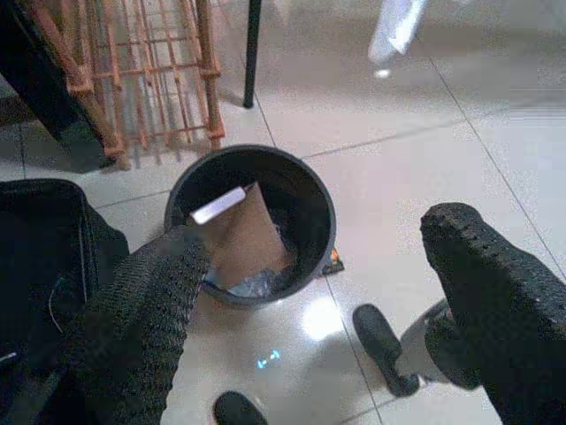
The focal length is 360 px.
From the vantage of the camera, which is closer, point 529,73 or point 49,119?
point 49,119

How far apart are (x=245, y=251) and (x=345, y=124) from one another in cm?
43.8

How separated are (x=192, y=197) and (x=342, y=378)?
44.0 cm

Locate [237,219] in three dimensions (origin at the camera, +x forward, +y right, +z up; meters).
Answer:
(0.613, -0.080, -0.012)

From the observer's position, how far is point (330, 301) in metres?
0.72

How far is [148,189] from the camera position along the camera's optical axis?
76.0cm

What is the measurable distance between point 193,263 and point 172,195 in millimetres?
439

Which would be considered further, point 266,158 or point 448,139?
point 448,139

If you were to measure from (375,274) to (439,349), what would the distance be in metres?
0.35

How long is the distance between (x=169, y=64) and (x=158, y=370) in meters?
0.92

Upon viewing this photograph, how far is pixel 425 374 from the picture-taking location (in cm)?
49.1

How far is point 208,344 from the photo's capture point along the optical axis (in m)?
0.67

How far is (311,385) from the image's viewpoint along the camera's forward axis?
2.190 ft

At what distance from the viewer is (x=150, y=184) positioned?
0.77m

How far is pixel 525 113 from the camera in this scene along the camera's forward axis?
3.172 feet

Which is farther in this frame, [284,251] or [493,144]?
[493,144]

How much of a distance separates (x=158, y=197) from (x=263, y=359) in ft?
1.28

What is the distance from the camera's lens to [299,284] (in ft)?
1.64

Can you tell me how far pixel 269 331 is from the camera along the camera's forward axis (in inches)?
27.26

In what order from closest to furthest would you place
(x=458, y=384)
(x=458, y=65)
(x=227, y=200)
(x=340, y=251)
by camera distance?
(x=458, y=384) → (x=227, y=200) → (x=340, y=251) → (x=458, y=65)

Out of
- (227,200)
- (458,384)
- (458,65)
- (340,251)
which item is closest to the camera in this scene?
(458,384)

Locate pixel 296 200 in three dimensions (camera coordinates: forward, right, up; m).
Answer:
(0.624, 0.021, 0.020)

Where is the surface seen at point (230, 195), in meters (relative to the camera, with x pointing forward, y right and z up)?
(0.551, -0.083, 0.026)
